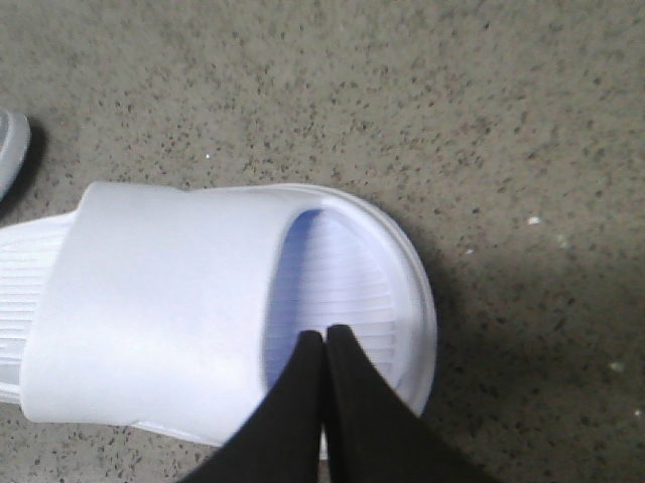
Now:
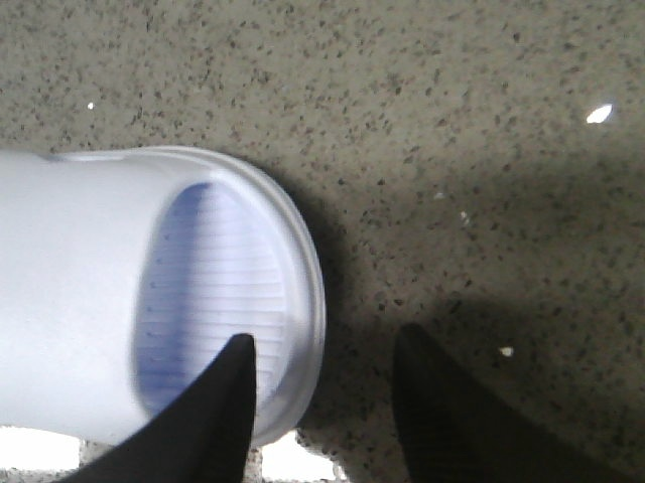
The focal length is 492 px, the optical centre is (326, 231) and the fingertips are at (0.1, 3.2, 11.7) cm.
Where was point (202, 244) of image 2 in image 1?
[313, 265]
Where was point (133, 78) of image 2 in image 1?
[246, 133]
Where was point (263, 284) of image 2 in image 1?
[373, 298]
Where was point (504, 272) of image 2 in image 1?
[606, 291]
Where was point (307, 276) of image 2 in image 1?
[418, 286]
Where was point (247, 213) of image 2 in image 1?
[355, 235]
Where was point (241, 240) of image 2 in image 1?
[350, 260]
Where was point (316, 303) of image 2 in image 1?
[428, 312]
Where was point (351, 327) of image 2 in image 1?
[454, 345]
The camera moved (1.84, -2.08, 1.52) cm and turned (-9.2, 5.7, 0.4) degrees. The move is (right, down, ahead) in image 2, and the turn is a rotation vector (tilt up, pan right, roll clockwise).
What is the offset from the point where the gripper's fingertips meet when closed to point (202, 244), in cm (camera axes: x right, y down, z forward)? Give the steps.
In image 1: (313, 265)
Lens distortion: small
Corrected for the turn = (313, 265) rotated by (9.2, -5.7, -0.4) degrees = (264, 186)
Shift in x = 264 - 202 = 62 px
Pixels from centre = 264 - 326 = -62 px
Depth = (focal length · move right - pixels from centre · move ahead) / shift = (492 · 1.84 - (-62) · 1.52) / 62 = (905.28 - (-94.24)) / 62 = 999.52 / 62 = 16.1 cm
Right of the camera = (x - centre x) · depth / focal length = (202 - 326) · 16.1 / 492 = -4.1 cm
Down from the camera = (y - centre y) · depth / focal length = (244 - 231) · 16.1 / 492 = 0.4 cm
From the fingertips = (right, down, depth) - fingertips = (-4.1, 0.4, 16.1) - (0.1, 3.2, 11.7) = (-4.2, -2.8, 4.4) cm
Between the fingers? no
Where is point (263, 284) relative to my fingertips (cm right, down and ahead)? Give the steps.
In image 1: (373, 298)
Lens distortion: small
Corrected for the turn = (373, 298) rotated by (9.2, -5.7, -0.4) degrees = (324, 218)
Shift in y = 218 - 284 = -66 px
Pixels from centre = 218 - 231 = -13 px
Depth = (focal length · move down - pixels from centre · move ahead) / shift = (492 · (-2.08) - (-13) · 1.52) / (-66) = (-1023.36 - (-19.76)) / (-66) = -1003.6 / (-66) = 15.2 cm
Right of the camera = (x - centre x) · depth / focal length = (263 - 326) · 15.2 / 492 = -1.9 cm
Down from the camera = (y - centre y) · depth / focal length = (284 - 231) · 15.2 / 492 = 1.6 cm
From the fingertips = (right, down, depth) - fingertips = (-1.9, 1.6, 15.2) - (0.1, 3.2, 11.7) = (-2.0, -1.6, 3.5) cm
Between the fingers? no
